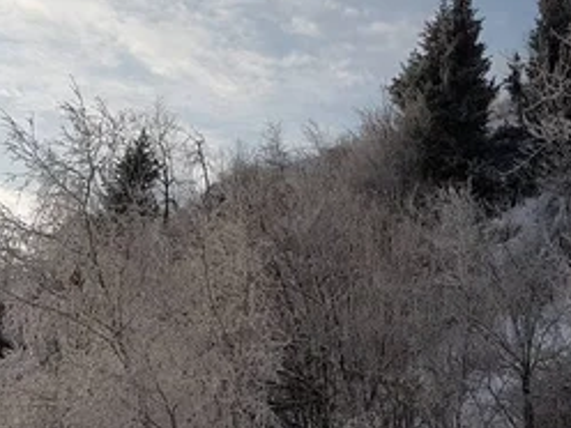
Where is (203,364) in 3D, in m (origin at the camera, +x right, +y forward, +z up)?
(-0.92, 9.98, -1.72)

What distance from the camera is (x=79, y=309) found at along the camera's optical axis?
414 inches

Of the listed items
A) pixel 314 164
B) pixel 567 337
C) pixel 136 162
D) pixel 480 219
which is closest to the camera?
pixel 136 162

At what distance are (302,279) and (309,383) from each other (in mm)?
1831

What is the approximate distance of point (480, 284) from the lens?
15904 millimetres

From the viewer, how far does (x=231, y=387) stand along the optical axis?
9.85m

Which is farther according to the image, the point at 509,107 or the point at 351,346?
the point at 509,107

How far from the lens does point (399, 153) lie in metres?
26.8

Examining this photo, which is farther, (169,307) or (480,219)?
(480,219)

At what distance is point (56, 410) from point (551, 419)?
33.6ft

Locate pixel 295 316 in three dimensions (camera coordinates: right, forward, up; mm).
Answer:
(180, 14283, -1682)

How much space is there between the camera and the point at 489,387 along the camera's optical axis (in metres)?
15.6

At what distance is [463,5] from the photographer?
28077 millimetres

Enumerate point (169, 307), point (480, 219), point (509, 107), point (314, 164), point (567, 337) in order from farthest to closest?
1. point (509, 107)
2. point (314, 164)
3. point (480, 219)
4. point (567, 337)
5. point (169, 307)

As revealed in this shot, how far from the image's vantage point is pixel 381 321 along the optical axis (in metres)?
14.3

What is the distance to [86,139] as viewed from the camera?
11610mm

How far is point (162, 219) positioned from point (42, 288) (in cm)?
367

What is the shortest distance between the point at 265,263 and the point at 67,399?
5230 mm

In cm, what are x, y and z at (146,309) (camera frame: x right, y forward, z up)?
(-171, 1096, -119)

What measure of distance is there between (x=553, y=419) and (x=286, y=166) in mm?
9444

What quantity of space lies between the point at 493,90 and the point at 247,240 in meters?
15.5

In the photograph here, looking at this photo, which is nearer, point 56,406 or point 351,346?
point 56,406

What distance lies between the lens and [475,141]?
2676cm
